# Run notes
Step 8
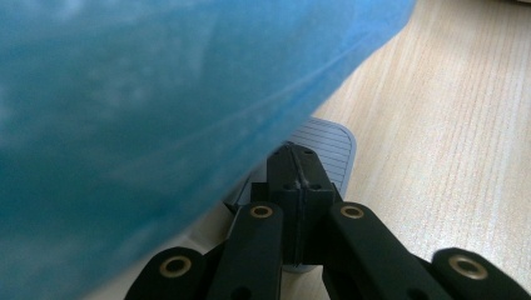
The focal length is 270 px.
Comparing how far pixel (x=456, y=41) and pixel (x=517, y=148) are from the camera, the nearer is pixel (x=517, y=148).
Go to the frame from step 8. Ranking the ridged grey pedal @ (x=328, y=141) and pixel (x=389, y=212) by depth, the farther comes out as the ridged grey pedal @ (x=328, y=141).
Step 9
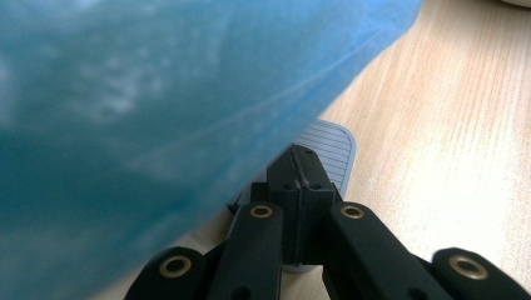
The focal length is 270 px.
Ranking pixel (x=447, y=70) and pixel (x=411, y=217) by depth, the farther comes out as pixel (x=447, y=70).
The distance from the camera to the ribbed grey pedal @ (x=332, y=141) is five inches.
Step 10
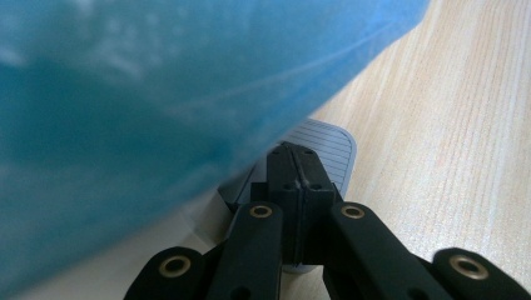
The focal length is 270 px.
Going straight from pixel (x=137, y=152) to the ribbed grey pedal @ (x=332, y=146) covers three inches.
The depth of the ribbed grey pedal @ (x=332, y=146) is five inches.
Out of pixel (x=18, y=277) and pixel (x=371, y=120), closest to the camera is pixel (x=18, y=277).
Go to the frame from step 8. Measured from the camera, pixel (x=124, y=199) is four inches away.
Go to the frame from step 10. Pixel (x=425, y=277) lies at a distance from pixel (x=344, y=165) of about three inches.
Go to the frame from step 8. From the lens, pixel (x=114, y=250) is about four inches away.
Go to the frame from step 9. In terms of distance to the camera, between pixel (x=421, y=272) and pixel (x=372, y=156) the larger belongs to pixel (x=372, y=156).
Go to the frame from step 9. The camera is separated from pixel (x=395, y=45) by six inches.
